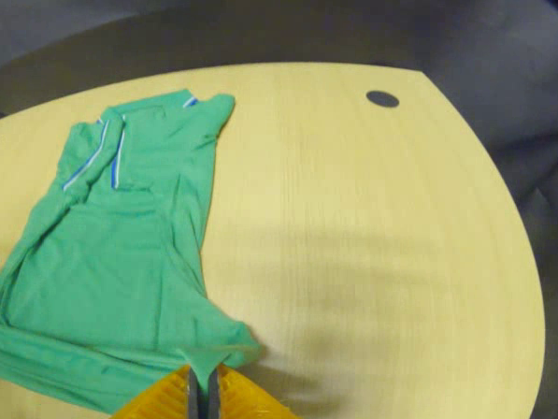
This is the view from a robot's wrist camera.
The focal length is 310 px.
Straight-line distance, the table at <374, 269> to the shirt at <112, 261>: 25.8 centimeters.
The estimated depth of the shirt at <112, 261> from the camera is 26.6 centimeters.
Seen from the camera, the table at <374, 269> lies at a depth of 26.5 centimeters.
Measured from the camera, the spot at pixel <255, 364> is 21.3 centimeters away.
Between the spot at pixel <224, 393> and the spot at pixel <127, 197>, the one closer to the camera is the spot at pixel <224, 393>.
The camera sees the spot at pixel <178, 311> at a depth of 23.6 centimeters.
The spot at pixel <407, 132> has a depth from the camera of 39.2 centimeters.
